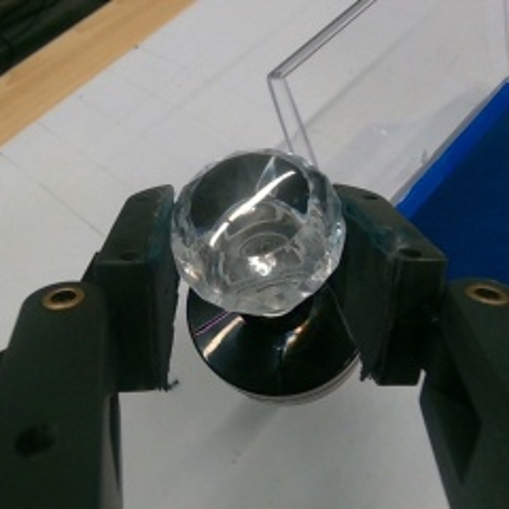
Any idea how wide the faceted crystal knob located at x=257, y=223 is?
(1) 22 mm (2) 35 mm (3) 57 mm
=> (2) 35 mm
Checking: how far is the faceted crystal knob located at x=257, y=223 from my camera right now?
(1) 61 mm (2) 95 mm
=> (2) 95 mm
